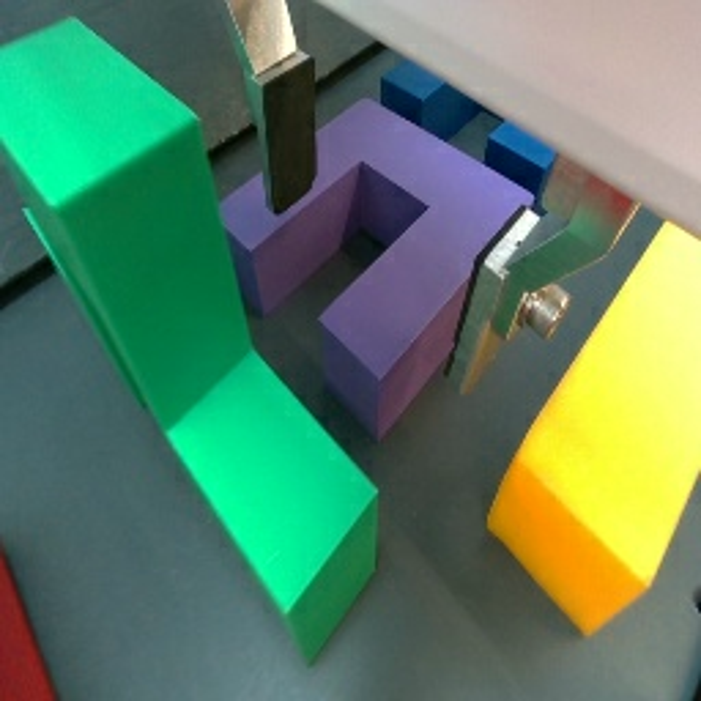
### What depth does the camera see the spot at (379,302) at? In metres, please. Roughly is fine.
0.15

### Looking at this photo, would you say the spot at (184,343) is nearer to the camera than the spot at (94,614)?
Yes.

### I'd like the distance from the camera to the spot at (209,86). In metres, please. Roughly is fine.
0.25

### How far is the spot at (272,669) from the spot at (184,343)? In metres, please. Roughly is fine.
0.08

